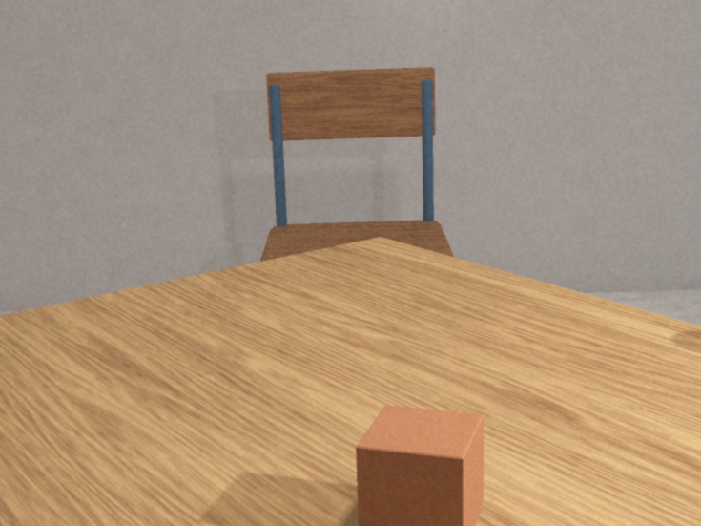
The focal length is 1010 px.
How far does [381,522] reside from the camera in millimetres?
391

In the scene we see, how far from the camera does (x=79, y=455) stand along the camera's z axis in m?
0.48

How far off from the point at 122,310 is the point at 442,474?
380mm

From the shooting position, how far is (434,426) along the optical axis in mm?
401

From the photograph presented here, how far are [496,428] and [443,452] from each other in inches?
4.87

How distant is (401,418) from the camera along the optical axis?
40.9cm

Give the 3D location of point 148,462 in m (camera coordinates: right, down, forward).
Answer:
(-0.094, 0.093, 0.471)

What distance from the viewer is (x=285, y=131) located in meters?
2.56

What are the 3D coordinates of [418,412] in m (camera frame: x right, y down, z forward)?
(0.028, 0.061, 0.414)

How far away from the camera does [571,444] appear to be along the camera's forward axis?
0.48 metres

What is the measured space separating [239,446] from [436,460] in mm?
138

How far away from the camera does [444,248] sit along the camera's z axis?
233.6 cm

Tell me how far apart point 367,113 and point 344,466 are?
213.8 centimetres

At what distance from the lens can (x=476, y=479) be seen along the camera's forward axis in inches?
15.85

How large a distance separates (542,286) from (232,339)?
232 millimetres

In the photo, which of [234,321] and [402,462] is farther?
[234,321]

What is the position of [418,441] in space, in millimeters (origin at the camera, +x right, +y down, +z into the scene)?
(26, 68, 388)

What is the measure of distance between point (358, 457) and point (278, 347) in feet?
0.78

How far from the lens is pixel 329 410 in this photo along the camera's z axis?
20.61 inches
